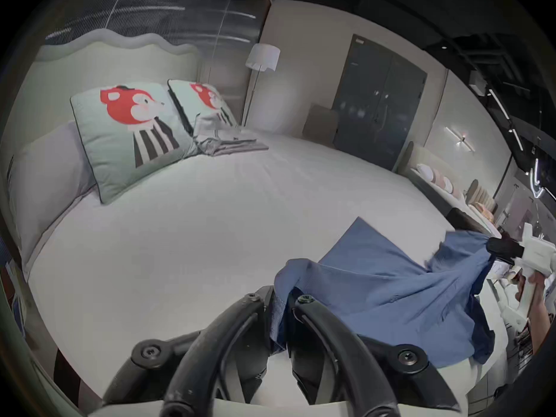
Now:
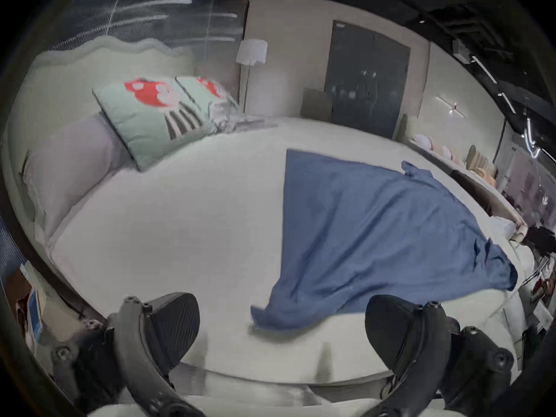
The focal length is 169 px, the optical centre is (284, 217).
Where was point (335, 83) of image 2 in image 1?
[345, 99]
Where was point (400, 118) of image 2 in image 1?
[406, 145]
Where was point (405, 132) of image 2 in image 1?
[409, 161]
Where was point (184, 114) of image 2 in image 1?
[158, 133]
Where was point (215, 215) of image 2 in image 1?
[150, 299]
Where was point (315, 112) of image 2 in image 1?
[318, 132]
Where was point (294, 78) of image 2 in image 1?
[303, 91]
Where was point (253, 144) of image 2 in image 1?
[227, 179]
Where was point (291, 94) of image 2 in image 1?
[298, 107]
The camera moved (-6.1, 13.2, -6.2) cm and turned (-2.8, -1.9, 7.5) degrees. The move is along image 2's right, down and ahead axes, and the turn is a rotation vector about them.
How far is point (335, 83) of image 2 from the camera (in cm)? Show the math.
Match in image 1: (345, 99)
Lens distortion: too large to triangulate
Depth by eye ~ 207.7 cm
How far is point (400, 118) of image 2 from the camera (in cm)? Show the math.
Match in image 1: (406, 145)
Lens distortion: too large to triangulate
Depth by eye ~ 225.7 cm
